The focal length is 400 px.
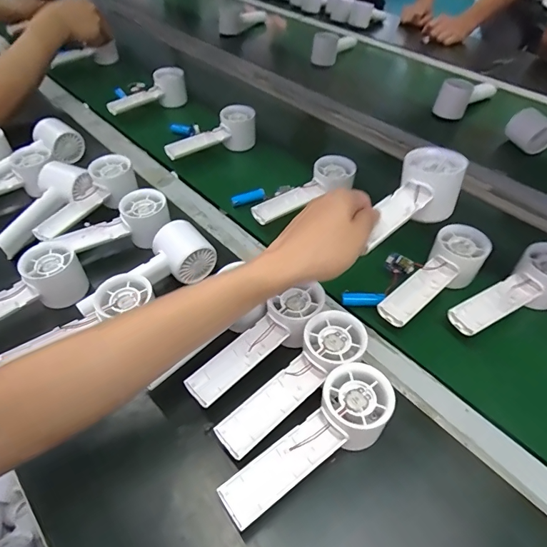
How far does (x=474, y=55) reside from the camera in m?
1.474

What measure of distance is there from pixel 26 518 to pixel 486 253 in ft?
3.185

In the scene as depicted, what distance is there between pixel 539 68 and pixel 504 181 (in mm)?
792

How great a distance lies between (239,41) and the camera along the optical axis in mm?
1113

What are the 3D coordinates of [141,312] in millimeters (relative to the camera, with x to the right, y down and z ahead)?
(-97, 29, 293)

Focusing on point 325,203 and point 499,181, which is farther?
point 499,181

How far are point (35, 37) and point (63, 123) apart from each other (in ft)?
0.731

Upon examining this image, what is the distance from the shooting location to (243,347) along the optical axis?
15.37 inches

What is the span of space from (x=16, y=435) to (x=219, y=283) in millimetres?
166

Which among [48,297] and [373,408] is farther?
[48,297]

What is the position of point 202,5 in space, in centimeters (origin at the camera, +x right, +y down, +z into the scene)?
(-30.9, -116.3, 173.5)

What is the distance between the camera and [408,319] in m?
0.423

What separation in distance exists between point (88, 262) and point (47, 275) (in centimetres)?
10.1

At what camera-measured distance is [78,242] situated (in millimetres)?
493

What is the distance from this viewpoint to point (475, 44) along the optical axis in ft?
4.750

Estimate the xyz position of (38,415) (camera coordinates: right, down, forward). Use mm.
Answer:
(-156, 94, 264)

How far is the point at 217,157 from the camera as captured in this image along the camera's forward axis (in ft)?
2.195

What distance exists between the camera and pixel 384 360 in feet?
1.324

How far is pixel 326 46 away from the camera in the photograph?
3.066 ft

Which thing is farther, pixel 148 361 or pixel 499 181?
pixel 499 181

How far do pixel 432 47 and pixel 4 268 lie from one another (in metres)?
1.139

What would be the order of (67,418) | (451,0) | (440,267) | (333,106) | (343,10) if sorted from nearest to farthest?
1. (67,418)
2. (440,267)
3. (333,106)
4. (343,10)
5. (451,0)

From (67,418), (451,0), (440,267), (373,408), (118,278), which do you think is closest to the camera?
(67,418)
